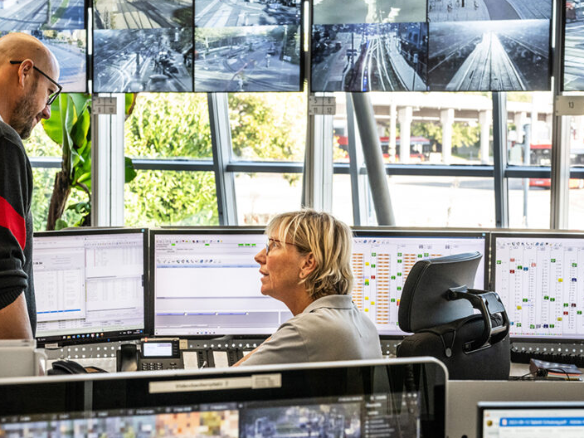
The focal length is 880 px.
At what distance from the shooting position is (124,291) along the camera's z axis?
3053mm

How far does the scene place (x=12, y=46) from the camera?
6.99 ft

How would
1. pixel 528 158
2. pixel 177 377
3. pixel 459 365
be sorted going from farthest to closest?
pixel 528 158, pixel 459 365, pixel 177 377

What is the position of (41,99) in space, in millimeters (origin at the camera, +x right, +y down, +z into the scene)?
(-632, -301, 2198)

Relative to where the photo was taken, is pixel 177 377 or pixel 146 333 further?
pixel 146 333

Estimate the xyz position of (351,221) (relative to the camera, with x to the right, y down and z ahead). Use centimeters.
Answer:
(45, 2, 669)

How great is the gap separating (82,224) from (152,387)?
14.4ft

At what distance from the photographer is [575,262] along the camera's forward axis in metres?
3.15

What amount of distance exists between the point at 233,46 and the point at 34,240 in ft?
4.97

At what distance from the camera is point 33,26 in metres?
4.20

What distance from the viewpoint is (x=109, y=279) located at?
3026mm

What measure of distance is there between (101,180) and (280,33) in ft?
4.25

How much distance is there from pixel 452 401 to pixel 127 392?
1.58ft

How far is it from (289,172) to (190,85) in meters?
2.61

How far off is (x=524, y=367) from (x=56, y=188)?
2.84 m

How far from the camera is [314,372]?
106cm

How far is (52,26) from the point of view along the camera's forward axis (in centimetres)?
420

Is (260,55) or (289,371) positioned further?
(260,55)

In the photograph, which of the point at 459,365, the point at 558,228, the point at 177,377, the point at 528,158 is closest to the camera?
the point at 177,377

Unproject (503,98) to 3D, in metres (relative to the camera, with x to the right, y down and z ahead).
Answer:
(1.55, -0.88, 6.51)

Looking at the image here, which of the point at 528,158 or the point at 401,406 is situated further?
the point at 528,158

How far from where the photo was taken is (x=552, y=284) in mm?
3160

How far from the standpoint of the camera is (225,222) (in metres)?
6.82
